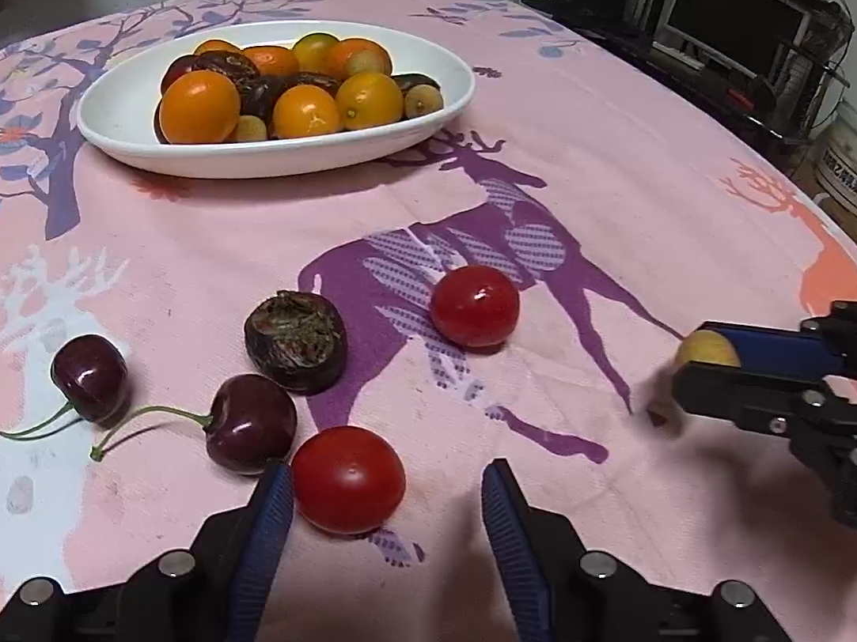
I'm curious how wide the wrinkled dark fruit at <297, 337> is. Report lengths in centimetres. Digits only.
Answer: 3.3
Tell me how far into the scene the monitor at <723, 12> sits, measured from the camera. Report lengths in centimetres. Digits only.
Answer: 88.1
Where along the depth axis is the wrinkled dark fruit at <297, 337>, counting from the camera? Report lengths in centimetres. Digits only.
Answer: 15.4
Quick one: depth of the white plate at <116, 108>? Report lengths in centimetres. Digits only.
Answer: 25.8
